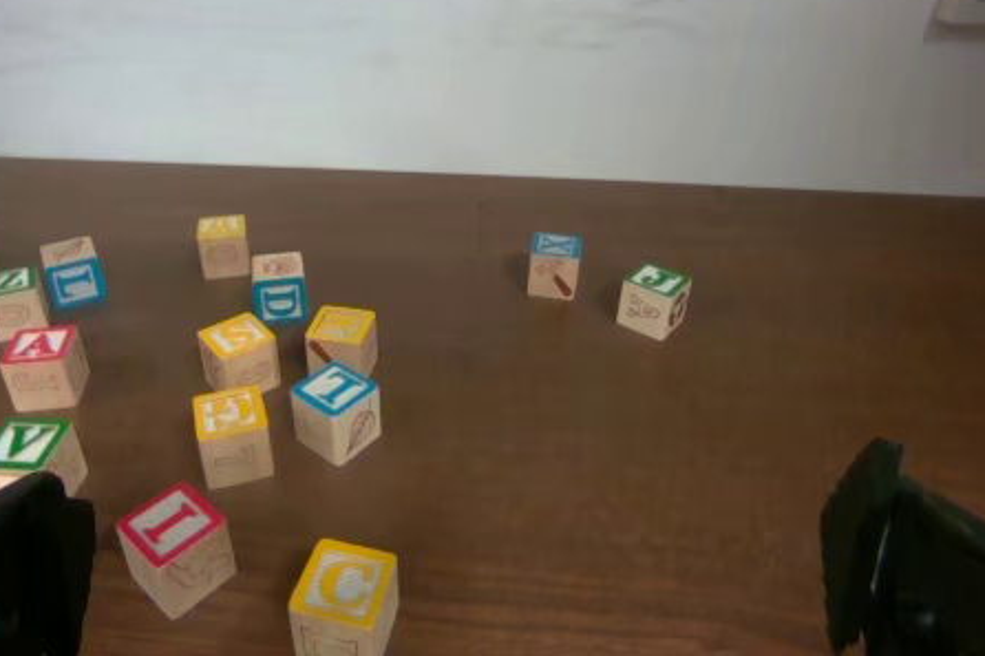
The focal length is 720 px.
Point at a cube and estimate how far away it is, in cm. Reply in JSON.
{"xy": [175, 537], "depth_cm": 25.9}
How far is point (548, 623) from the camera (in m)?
0.263
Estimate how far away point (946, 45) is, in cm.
53.8
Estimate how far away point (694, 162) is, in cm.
60.3
